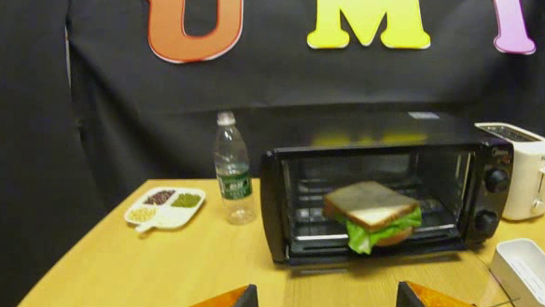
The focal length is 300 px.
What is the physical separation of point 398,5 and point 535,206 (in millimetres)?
638

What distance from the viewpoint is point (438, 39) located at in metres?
0.646

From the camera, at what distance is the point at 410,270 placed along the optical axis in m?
0.345

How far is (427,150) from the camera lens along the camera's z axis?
313 mm

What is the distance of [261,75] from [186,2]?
31.7 cm

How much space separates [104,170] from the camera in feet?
2.644

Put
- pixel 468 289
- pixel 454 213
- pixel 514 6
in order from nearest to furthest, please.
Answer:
pixel 468 289
pixel 454 213
pixel 514 6

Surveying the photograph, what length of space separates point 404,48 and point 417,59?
46mm

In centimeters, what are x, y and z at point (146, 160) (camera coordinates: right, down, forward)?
(-36.5, 2.1, 80.7)

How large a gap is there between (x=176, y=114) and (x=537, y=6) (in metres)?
1.159

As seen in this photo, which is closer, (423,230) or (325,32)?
(423,230)

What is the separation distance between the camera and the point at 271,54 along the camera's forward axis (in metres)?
0.702

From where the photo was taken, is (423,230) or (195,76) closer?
(423,230)

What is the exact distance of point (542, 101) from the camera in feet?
2.063

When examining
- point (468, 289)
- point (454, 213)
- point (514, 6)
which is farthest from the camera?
point (514, 6)

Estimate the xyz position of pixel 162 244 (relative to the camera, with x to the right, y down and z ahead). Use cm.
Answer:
(-19.5, 17.1, 47.0)

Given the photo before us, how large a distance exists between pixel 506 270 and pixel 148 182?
79.0 centimetres

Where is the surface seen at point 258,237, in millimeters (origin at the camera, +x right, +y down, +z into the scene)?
(-28, 157, 478)

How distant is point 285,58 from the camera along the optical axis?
0.703 meters

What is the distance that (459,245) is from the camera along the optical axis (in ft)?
1.130

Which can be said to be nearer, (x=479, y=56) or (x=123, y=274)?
(x=123, y=274)

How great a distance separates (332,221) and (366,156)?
15.3 centimetres

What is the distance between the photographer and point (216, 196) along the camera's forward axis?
0.640 metres
